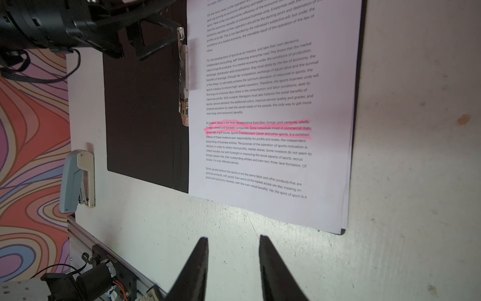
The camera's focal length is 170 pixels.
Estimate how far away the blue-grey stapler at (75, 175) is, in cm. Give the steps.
Real span ≈ 13.7 cm
Opposite edges: (75, 150), (77, 206)
Apparent span = √((77 - 75)² + (206 - 150)²) = 56 px
Depth = focal length · real span / apparent span = 170 · 13.7 / 56 = 41.6 cm
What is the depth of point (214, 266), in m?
0.268
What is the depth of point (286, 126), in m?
0.197
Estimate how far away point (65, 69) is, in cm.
55.2
